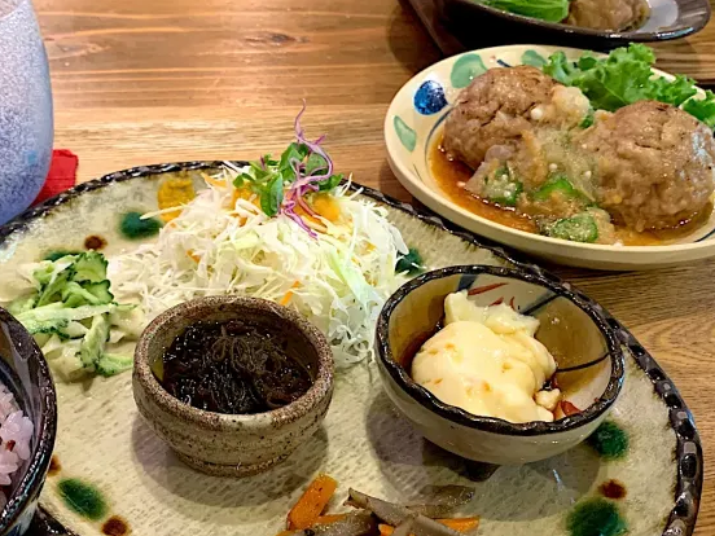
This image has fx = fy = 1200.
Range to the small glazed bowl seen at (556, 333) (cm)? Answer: Depth: 41.5 cm.
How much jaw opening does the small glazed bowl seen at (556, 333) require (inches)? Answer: I'd estimate 3.3 in.
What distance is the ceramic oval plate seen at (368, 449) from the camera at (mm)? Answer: 406 mm or so.
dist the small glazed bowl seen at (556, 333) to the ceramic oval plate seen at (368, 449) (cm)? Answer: Estimated: 7.7 cm.
